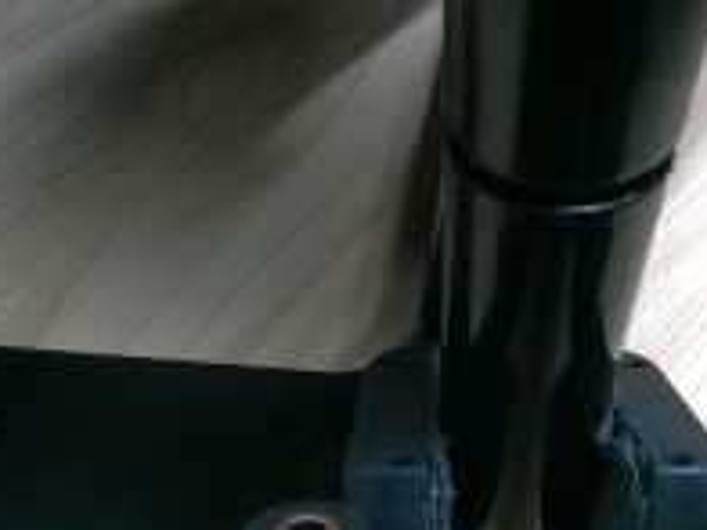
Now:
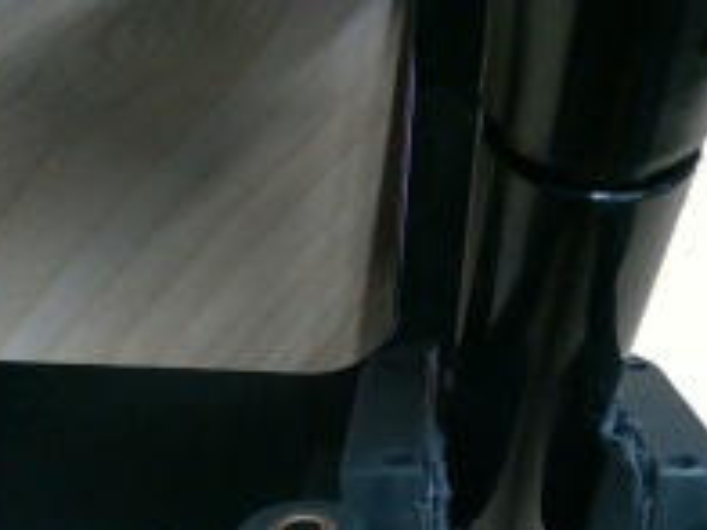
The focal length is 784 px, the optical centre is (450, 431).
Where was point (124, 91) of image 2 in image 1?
[200, 149]
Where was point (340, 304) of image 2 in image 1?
hidden
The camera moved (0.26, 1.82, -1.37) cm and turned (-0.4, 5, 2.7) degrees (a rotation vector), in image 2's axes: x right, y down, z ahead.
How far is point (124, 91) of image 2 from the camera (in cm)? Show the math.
In image 1: (200, 149)
Lens distortion: small
Without the rotation = (200, 149) rotated by (0.4, -5, -2.7) degrees = (108, 147)
Shift in y = 147 - 91 = 56 px
Pixels from centre = 147 - 431 = -284 px
Depth = (focal length * move down - pixels from centre * move ahead) / shift = (784 * 1.82 - (-284) * (-1.37)) / 56 = (1426.88 - 389.08) / 56 = 1037.8 / 56 = 18.5 cm
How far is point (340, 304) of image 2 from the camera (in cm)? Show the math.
In image 1: hidden, so can't triangulate
Depth by eye ≈ 14.8 cm
